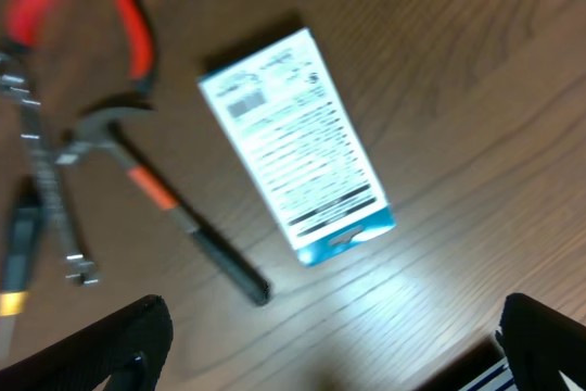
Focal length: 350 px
Swiping the screwdriver at pixel 24,229 away from the gripper: left or right, from the camera's view? left
Would shifting the silver wrench at pixel 4,70 to the left, in the camera's view, reduce its clearance from the hammer at pixel 94,131? no
If sunlight bounced off a mirror at the silver wrench at pixel 4,70 and landed on the hammer at pixel 94,131, which way in the frame would the reflected light travel, left or right? right
Could a small leftward step, from the camera's view, help line the gripper up with the screwdriver at pixel 24,229? yes
